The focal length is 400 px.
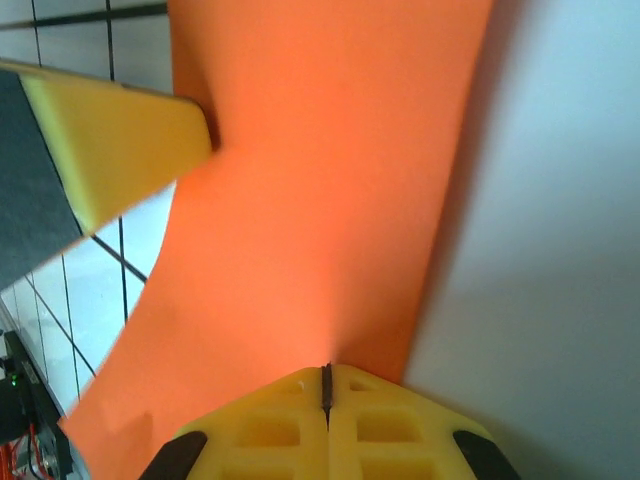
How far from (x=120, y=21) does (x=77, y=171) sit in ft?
0.286

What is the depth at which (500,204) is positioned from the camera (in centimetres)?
6.2

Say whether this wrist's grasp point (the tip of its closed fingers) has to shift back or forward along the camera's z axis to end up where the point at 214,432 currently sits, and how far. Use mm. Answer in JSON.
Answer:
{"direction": "back", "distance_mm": 29}

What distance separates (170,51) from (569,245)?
4.76 inches

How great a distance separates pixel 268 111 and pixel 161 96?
2.8 centimetres

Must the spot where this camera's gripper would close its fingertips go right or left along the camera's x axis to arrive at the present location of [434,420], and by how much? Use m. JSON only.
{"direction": "right", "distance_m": 0.017}

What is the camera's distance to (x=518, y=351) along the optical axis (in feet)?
0.211

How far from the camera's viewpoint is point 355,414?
7.0 cm

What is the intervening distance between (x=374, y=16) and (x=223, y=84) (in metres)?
0.049

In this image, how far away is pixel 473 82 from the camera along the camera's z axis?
0.062 m

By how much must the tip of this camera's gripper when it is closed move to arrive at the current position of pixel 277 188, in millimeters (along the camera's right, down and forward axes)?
(-13, -48, 5)

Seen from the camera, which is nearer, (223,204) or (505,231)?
(505,231)

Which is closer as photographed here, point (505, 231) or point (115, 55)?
point (505, 231)

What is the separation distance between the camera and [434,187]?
0.228 ft

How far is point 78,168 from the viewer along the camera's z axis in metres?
0.085

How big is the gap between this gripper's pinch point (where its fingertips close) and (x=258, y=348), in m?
0.031

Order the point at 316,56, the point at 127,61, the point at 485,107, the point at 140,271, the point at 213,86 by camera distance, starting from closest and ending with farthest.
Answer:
the point at 485,107
the point at 316,56
the point at 213,86
the point at 127,61
the point at 140,271

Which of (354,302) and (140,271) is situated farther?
(140,271)

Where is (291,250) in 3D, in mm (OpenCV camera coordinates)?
(-7, 2, 99)

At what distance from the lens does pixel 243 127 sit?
103mm

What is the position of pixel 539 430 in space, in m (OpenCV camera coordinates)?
(0.036, 0.031, 0.064)

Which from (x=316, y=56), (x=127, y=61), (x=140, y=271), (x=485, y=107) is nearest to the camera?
(x=485, y=107)

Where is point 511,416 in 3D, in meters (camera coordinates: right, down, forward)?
(0.033, 0.030, 0.067)

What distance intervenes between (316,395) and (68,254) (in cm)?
22.9

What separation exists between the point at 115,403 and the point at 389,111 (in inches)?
9.26

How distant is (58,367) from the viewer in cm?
32.5

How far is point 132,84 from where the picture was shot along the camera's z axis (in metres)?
0.143
